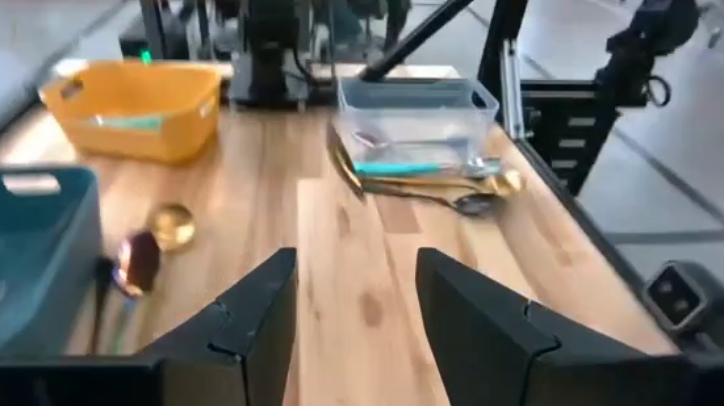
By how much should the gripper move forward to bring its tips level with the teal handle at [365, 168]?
0.423 meters.
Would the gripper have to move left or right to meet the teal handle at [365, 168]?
Right.
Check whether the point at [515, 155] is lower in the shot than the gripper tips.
No.
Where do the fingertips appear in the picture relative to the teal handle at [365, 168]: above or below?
Below.
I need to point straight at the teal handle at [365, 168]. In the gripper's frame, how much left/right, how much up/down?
Right 0.042 meters, down 0.099 meters.
